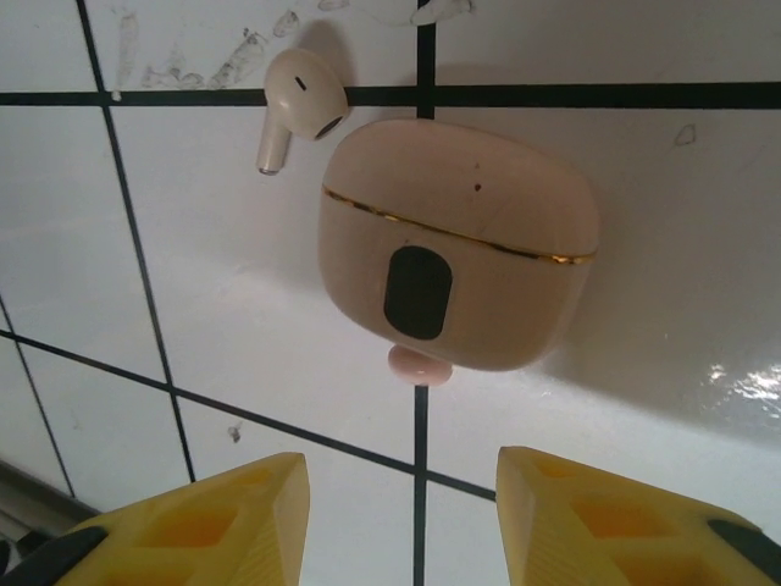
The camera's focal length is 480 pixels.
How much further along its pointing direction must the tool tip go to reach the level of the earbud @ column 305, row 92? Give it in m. It's 0.044 m.
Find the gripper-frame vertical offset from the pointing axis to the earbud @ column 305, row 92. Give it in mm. Move 66 mm up.
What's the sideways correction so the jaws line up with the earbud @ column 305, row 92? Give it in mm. Roughly 20 mm left for the earbud @ column 305, row 92.
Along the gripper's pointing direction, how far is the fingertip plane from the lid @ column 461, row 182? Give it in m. 0.014 m more.
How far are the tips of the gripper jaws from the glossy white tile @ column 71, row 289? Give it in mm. It measures 158 mm.
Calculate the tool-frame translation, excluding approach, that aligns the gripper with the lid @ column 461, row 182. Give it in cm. Move the gripper 1.0 cm right and 5.3 cm up.
